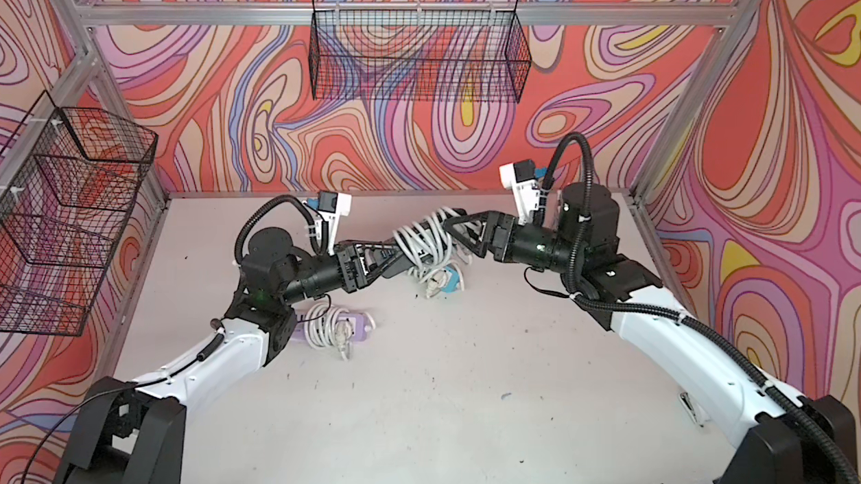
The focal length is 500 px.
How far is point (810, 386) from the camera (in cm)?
77.0
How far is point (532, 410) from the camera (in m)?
0.891
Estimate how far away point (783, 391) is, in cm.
45.3
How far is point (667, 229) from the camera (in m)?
1.158
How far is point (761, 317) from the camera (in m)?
0.872
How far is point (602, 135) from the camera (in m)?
1.146
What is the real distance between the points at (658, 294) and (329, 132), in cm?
77.5
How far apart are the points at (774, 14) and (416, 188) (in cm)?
74.8
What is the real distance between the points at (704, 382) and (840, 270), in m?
0.432
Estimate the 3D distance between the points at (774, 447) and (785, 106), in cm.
66.3
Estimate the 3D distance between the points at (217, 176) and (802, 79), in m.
1.145
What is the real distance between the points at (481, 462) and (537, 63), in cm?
76.3
